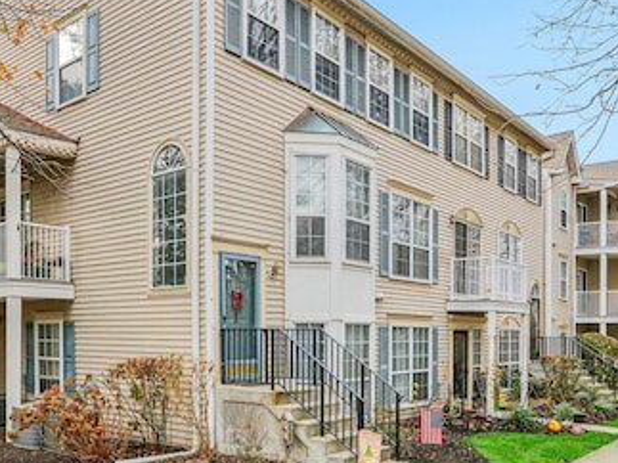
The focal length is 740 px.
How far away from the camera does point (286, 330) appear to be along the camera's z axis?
12.0 meters

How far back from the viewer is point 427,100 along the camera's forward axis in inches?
714

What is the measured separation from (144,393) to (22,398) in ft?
11.7

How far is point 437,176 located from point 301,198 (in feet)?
20.9

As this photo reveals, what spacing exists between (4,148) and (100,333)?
12.1 ft

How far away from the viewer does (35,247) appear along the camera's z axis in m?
13.3

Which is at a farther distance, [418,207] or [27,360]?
[418,207]

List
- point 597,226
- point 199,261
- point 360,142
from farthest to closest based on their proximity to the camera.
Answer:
point 597,226, point 360,142, point 199,261

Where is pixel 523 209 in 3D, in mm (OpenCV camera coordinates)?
(6855, -759, 24219)

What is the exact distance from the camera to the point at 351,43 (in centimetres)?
1495

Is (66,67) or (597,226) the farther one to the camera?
(597,226)

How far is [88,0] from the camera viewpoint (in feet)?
43.4

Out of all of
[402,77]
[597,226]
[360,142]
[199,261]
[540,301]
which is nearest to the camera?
[199,261]

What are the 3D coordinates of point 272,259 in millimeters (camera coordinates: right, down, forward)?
(-620, 447, 12363)

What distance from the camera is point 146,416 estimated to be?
1158cm

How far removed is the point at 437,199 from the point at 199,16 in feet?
29.4

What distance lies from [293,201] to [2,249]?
208 inches

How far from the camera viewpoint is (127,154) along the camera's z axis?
40.6 feet

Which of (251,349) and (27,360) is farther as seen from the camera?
(27,360)

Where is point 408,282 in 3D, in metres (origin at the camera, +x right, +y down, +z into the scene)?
(2.15, 1.07, 16.39)

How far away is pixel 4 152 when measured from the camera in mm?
12930

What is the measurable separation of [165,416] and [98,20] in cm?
708

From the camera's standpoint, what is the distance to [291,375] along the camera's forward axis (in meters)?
11.9
